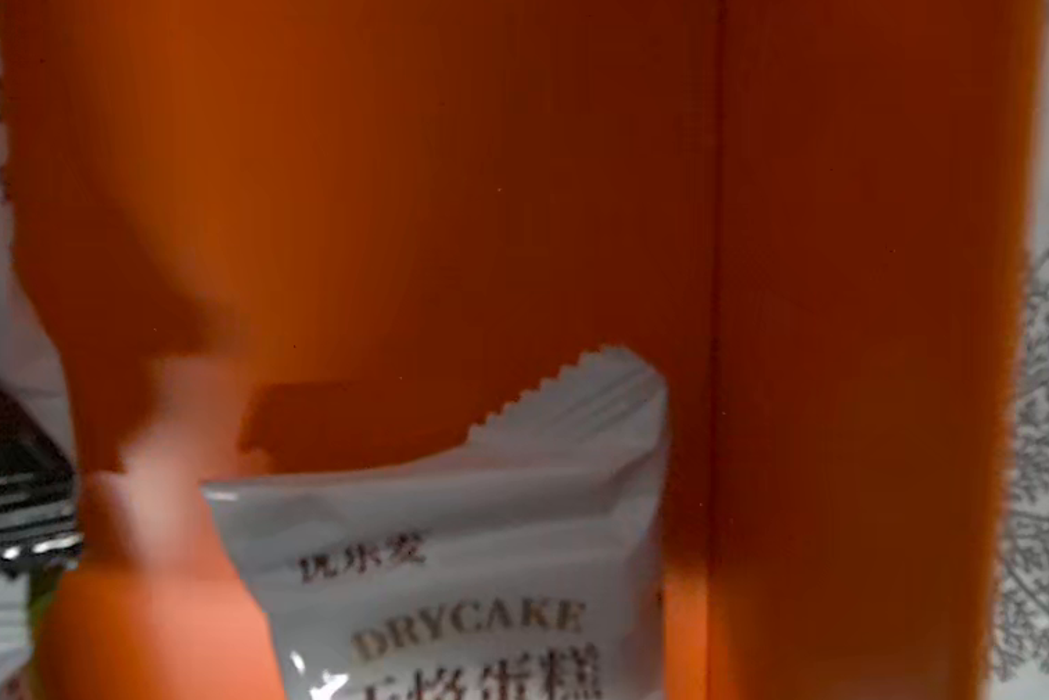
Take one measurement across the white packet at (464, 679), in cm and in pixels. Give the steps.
Actual size ~ 4.4 cm
Endpoints: (285, 690), (662, 667)
Apparent size = sqrt((662 - 285)**2 + (690 - 667)**2) = 378 px
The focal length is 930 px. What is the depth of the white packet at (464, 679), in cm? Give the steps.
Depth = focal length * actual size / apparent size = 930 * 4.4 / 378 = 10.8 cm
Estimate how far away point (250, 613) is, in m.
0.125
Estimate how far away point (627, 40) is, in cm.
10.6
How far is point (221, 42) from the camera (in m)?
0.106
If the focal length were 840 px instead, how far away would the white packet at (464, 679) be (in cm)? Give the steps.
Depth = focal length * actual size / apparent size = 840 * 4.4 / 378 = 9.8 cm
